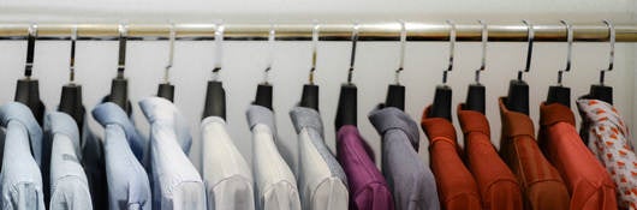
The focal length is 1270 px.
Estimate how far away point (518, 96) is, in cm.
169.8
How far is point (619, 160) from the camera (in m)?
1.630
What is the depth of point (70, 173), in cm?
150.4
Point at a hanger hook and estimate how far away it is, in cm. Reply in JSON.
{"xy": [612, 49], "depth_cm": 170.3}
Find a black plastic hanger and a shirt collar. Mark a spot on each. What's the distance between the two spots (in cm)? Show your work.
Black plastic hanger: at (349, 93), depth ≈ 170.6 cm
Shirt collar: at (167, 118), depth ≈ 162.6 cm
Gap in the image plane ≈ 23.7 cm
Depth gap = 170.6 − 162.6 = 8.0 cm
Distance = √(gap in the image plane² + depth gap²) = √(23.7² + 8.0²) = 25.0 cm
